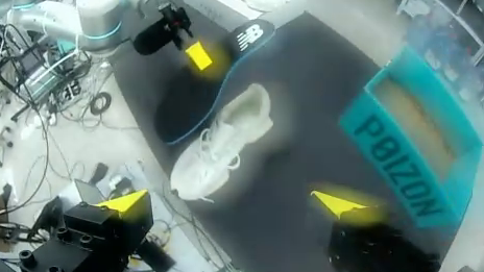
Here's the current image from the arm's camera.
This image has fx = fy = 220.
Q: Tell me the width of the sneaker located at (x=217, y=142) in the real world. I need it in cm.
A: 8.8 cm, roughly.
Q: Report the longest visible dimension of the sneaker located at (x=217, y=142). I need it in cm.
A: Estimated 27.7 cm.
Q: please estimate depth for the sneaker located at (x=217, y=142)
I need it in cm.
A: About 40.7 cm.
